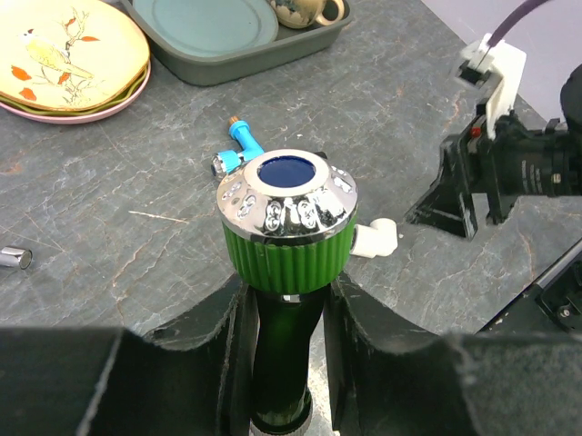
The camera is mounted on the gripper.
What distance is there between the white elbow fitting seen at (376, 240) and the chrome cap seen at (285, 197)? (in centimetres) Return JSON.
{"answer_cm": 36.2}

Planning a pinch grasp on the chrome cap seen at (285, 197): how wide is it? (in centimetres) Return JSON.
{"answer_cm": 3.7}

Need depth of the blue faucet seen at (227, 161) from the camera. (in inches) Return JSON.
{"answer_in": 16.8}

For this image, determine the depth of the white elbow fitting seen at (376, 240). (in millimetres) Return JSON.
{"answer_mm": 433}

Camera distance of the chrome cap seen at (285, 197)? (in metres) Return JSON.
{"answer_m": 0.087}

